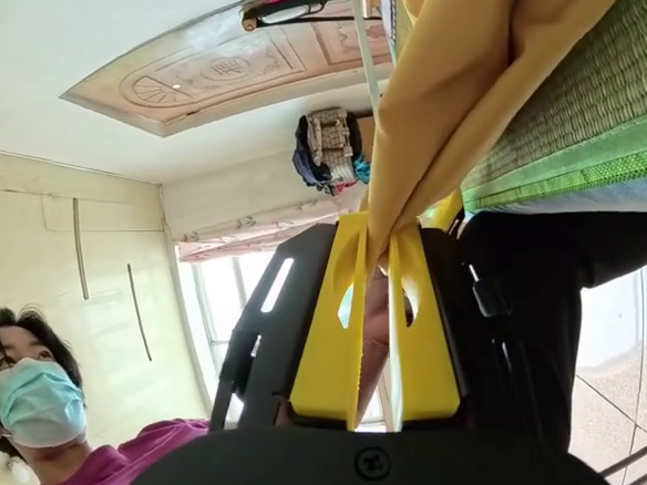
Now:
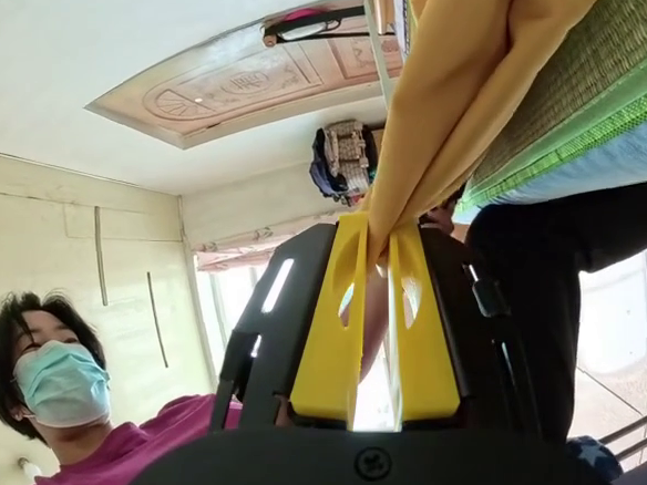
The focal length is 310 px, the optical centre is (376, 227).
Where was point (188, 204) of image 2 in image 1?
[169, 193]
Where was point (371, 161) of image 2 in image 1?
[355, 150]
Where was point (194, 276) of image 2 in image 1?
[176, 267]
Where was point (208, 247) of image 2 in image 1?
[190, 237]
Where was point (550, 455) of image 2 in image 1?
on the gripper
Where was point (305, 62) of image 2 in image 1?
[287, 47]
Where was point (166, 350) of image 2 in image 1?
[149, 344]
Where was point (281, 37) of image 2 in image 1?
[262, 20]
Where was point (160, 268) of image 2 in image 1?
[141, 259]
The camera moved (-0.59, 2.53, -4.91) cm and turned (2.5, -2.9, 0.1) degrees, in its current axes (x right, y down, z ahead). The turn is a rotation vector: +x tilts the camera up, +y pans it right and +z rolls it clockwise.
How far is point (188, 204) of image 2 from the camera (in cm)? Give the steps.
Same point in image 1: (169, 193)
Lens distortion: too large to triangulate
Estimated depth ≈ 366.8 cm
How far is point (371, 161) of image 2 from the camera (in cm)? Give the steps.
Same point in image 1: (355, 150)
Lens distortion: small
Without the rotation = (355, 150) rotated by (-2.5, 2.9, -0.1) degrees = (371, 164)
Shift in y = 164 - 161 = 3 px, too small to triangulate
Estimated depth ≈ 258.9 cm
